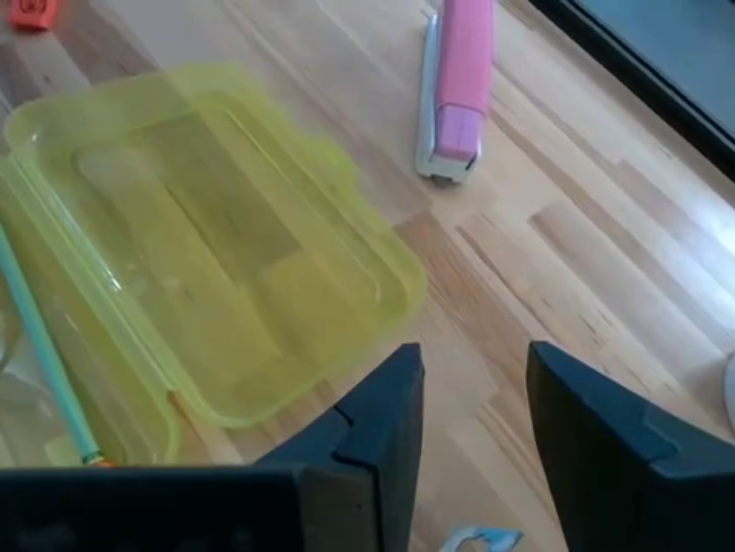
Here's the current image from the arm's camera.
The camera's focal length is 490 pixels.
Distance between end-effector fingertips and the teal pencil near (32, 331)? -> Something like 24.5 centimeters.
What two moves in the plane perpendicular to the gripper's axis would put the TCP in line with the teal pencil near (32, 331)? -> Move 20.8 centimeters to the left and 5.3 centimeters down.
